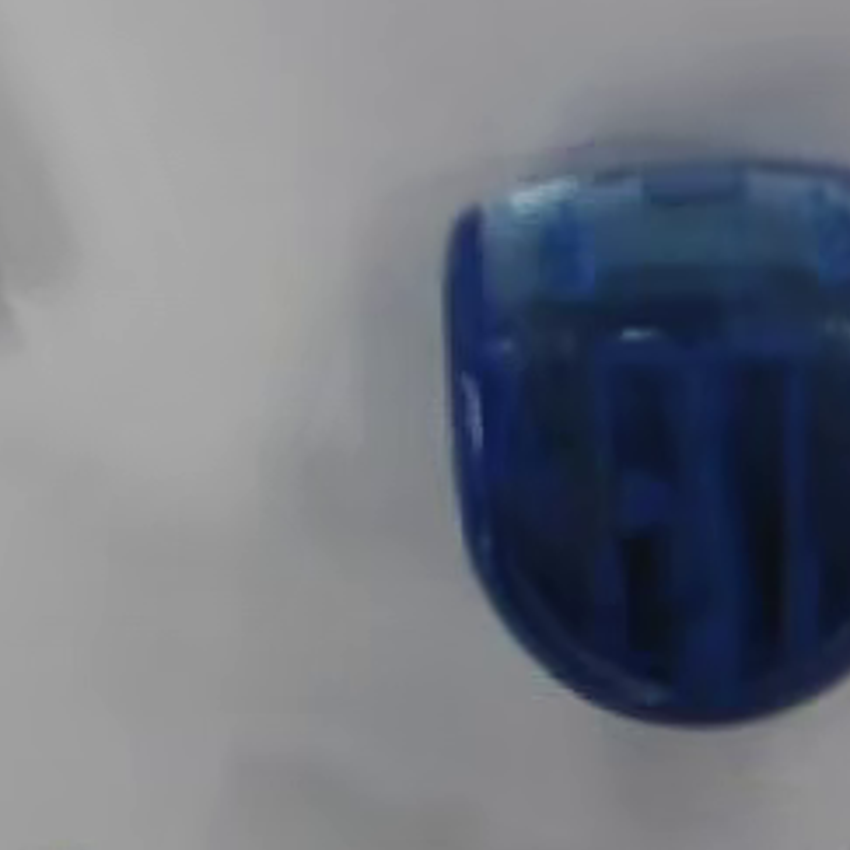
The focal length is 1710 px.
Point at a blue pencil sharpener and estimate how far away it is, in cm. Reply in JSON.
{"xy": [704, 438], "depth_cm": 12.5}
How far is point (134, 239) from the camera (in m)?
0.139
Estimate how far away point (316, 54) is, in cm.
13.2
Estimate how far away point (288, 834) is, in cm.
16.1
